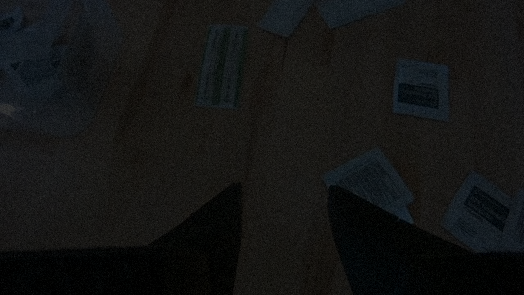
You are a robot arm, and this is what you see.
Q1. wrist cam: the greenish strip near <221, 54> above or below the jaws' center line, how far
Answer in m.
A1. 0.055 metres up.

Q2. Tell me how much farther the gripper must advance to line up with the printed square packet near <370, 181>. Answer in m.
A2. Around 0.095 metres.

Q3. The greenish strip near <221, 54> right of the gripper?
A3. No.

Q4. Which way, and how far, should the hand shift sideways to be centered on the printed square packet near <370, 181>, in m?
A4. 0.075 metres to the right.

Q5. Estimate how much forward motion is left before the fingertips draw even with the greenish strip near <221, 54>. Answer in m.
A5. Around 0.170 metres.

